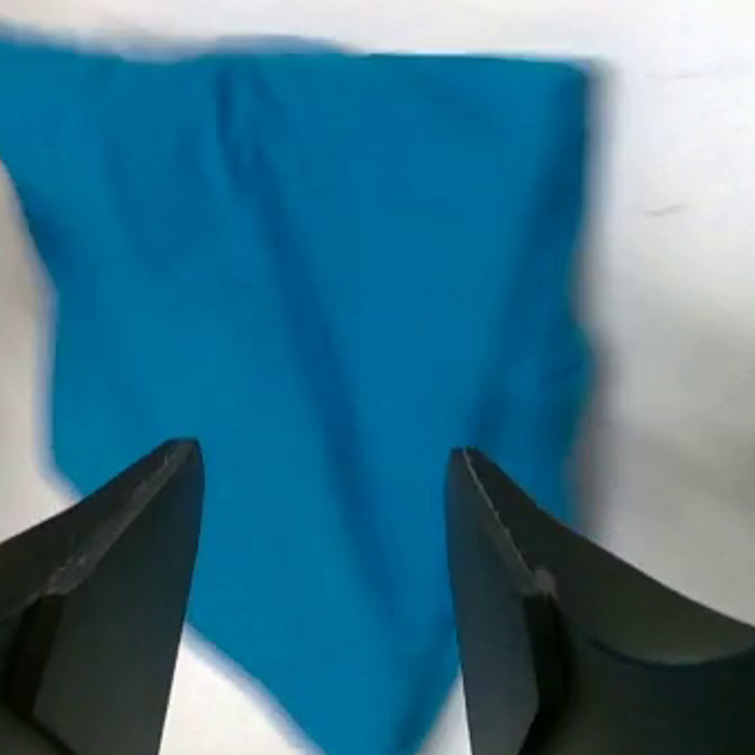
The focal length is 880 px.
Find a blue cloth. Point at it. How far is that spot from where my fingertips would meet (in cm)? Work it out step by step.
Where the fingertips would meet: at (322, 466), depth ~ 14.9 cm
Blue cloth: at (306, 250), depth ~ 26.3 cm
Ahead = object depth - fingertip depth = 26.3 - 14.9 = 11.4 cm
Right of the fingertips ~ -1.0 cm
Down from the fingertips ~ -5.2 cm
Distance = sqrt(ahead**2 + right**2 + down**2) = sqrt(11.4**2 + (-1.0)**2 + (-5.2)**2) = 12.6 cm
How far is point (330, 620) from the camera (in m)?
0.29
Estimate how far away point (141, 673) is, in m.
0.11
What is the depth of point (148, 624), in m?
0.11
